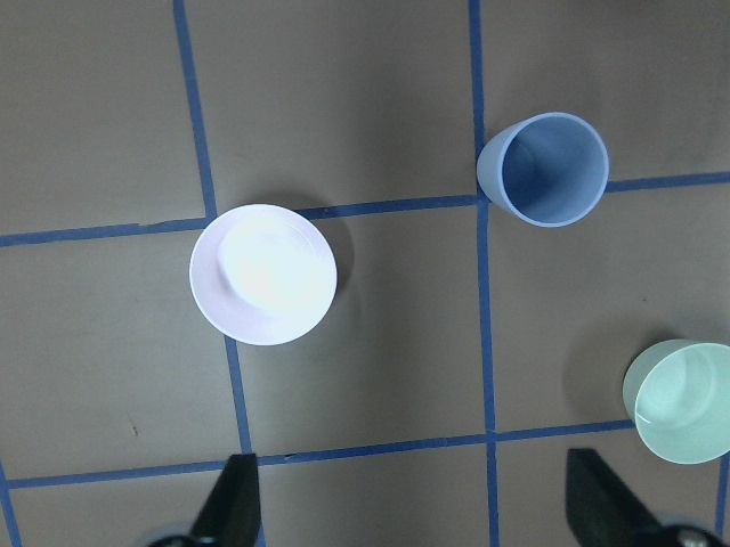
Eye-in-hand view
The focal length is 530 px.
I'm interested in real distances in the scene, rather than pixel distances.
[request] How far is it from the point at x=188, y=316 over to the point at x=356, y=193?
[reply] Straight line: 19.0cm.
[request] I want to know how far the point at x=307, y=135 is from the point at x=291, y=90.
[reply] Looks like 3.8cm.
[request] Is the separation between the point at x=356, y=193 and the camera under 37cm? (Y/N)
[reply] N
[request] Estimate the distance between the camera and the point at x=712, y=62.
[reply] The camera is 45.8cm from the point at x=712, y=62.
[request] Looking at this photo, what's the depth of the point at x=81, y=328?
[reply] 48.2cm.
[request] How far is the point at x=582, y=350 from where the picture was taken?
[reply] Estimated at 50.8cm.
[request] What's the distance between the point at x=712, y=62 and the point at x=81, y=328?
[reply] Roughly 60.8cm in a straight line.
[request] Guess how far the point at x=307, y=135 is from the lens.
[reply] 45.5cm.
